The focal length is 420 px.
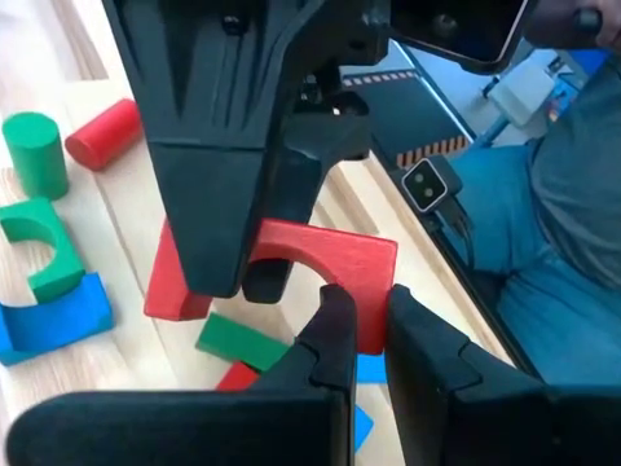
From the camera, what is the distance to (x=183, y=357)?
286mm

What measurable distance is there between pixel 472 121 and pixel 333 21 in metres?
2.192

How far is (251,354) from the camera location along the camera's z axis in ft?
0.951

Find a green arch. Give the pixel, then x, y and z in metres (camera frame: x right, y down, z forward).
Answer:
(61, 249), at (-0.155, 0.010, 0.266)

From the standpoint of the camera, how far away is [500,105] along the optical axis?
80.1 cm

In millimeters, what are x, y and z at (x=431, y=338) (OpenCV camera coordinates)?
(22, 19, 74)

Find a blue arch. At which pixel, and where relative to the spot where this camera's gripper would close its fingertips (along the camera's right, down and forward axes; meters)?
(45,317), offset (-0.176, 0.032, 0.152)

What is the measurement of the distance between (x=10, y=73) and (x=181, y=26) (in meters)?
0.343

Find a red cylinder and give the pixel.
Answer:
(104, 133)

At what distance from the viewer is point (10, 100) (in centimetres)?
33.9

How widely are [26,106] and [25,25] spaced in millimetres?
97

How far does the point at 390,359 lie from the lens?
3.55 inches

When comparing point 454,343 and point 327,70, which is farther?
point 327,70

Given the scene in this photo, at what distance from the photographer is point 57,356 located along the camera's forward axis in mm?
261

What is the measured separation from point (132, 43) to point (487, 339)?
0.384 meters

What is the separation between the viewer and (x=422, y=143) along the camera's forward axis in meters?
1.818

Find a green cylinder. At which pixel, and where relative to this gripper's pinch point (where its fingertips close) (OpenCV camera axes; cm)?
(32, 153), offset (-18.6, -6.9, 15.5)

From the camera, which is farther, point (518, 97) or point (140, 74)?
point (518, 97)

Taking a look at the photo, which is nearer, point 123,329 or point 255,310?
point 123,329

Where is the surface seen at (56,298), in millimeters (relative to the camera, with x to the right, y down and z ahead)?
(-159, 41, 266)

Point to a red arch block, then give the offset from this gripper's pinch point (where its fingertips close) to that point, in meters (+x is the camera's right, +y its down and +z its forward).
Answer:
[330,264], offset (-0.009, -0.012, 0.000)

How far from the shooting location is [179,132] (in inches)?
3.85
